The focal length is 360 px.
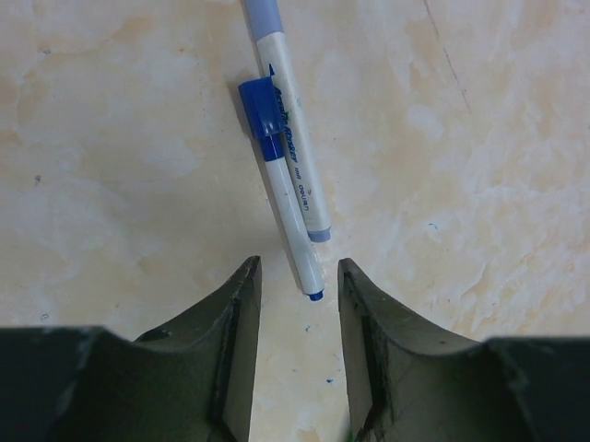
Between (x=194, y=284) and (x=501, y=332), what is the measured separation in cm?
20.3

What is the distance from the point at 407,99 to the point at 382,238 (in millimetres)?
73

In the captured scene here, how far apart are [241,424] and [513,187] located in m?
0.206

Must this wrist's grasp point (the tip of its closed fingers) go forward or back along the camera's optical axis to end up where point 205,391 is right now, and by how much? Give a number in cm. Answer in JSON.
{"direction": "back", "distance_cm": 8.8}

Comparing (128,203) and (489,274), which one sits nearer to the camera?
(128,203)

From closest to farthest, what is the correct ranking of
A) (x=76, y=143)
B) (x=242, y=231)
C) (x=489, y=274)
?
(x=76, y=143)
(x=242, y=231)
(x=489, y=274)

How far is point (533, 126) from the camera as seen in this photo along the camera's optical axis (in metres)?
0.217

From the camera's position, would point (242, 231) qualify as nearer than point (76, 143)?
No

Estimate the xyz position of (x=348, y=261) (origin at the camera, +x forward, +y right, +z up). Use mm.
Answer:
(137, 18, -15)

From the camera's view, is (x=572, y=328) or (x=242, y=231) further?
(x=572, y=328)

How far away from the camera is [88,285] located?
147mm

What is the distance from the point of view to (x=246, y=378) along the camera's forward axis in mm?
105

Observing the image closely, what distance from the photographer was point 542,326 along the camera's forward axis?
252 millimetres

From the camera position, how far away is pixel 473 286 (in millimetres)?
222

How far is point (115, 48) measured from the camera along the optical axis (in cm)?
13.6

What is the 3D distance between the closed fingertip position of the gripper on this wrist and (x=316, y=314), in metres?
0.048

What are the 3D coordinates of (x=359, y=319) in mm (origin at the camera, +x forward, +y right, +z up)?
(90, 15, -24)

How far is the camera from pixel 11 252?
136 mm

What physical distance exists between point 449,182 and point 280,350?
13.0cm

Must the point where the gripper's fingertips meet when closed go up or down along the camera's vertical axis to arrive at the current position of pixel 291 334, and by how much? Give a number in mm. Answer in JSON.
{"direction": "down", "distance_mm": 39}

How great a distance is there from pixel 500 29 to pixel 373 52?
8.2 centimetres

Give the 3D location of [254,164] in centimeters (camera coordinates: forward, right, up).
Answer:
(16.2, -2.0, 2.6)

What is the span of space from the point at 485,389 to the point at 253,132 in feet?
0.442

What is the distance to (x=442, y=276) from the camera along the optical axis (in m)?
0.212

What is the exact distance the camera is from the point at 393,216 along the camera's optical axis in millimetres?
193

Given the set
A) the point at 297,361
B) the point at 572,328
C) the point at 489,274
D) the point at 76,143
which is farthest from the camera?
the point at 572,328

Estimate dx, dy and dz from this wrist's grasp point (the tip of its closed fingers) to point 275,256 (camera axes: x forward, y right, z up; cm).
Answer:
(2.4, -1.3, 0.2)
